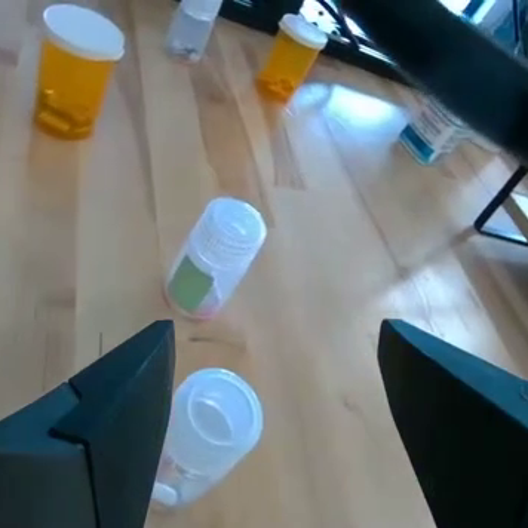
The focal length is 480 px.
What should the robot do to move the white cap at x=83, y=31 to where the green label at x=192, y=282 is? Give the distances along the camera's left/right, up/down and forward/back.
[A] 67 mm to the right, 144 mm down, 32 mm back
[B] 67 mm to the right, 144 mm up, 32 mm back
[C] 67 mm to the left, 144 mm up, 32 mm back
[D] 67 mm to the left, 144 mm down, 32 mm back

A

State whether the white cap at x=83, y=31 lies to the right or left of the white bottle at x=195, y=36 as seen in the image.
[A] left
[B] right

A

Moving the white bottle toward the green label: up or down, as seen in the picture?
[A] down
[B] up

A

Is the white bottle farther from or closer to the camera than the white cap at x=83, y=31? State which.
[A] farther
[B] closer

A

Check this for me: is the green label narrower than 40 mm?
[A] No
[B] Yes

B

